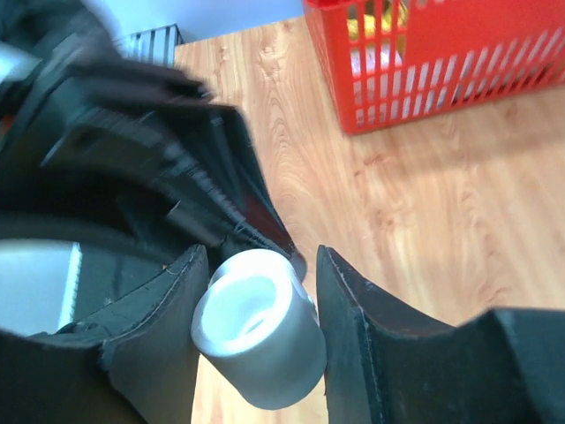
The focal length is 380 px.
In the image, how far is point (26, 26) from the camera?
13.8 centimetres

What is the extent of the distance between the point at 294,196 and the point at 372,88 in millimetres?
157

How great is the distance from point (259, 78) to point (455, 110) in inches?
11.43

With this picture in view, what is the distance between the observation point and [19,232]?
0.135 meters

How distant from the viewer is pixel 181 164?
0.138 m

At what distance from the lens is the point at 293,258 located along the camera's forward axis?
0.627ft

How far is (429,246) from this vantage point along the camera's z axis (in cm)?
43.0

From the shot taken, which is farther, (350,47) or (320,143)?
(320,143)

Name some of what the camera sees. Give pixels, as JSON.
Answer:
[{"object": "white elbow fitting", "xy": [262, 339]}]

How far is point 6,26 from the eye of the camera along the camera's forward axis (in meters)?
0.138

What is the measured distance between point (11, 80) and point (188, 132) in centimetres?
7.1

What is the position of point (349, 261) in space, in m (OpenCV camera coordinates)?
(0.075, 0.055, 0.435)

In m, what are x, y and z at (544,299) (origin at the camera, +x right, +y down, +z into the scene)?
(0.259, 0.086, 0.387)

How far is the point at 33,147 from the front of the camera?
11.8 centimetres

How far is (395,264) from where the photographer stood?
426 millimetres

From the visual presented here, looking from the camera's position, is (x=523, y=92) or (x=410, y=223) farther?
(x=523, y=92)

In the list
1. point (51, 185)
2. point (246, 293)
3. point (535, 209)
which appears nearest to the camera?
point (246, 293)

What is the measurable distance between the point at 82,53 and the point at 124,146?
3.0 centimetres
